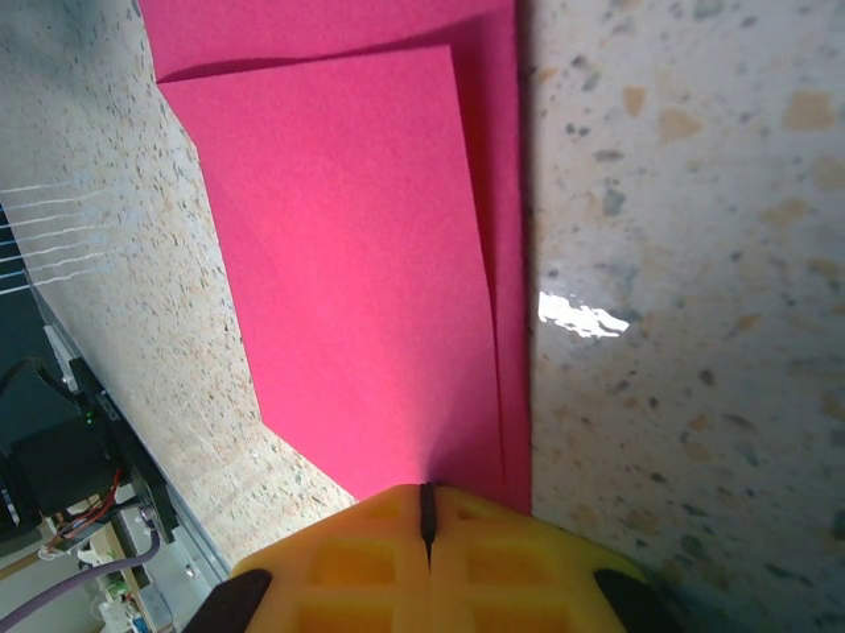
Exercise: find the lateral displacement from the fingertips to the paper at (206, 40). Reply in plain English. The TCP must translate sideways to align with the paper at (206, 40), by 4.1 cm left.
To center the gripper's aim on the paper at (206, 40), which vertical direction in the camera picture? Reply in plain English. Judging by the wrist camera, the tool tip reaches alignment with the paper at (206, 40) by moving up.
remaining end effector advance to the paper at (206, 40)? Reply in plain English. Moving straight along its axis, the tool tip reaches the level of the paper at (206, 40) after 3.7 cm.
